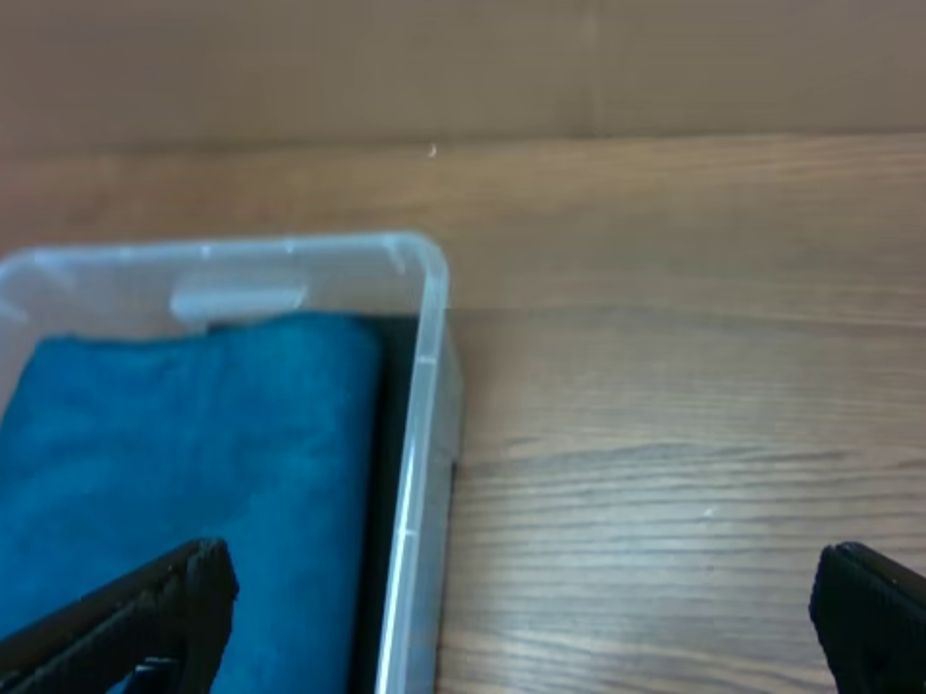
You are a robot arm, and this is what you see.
* **hand lateral shift for the blue denim cloth at 178,440:** 17.5 centimeters to the left
* **gripper advance to level with the blue denim cloth at 178,440:** 19.2 centimeters
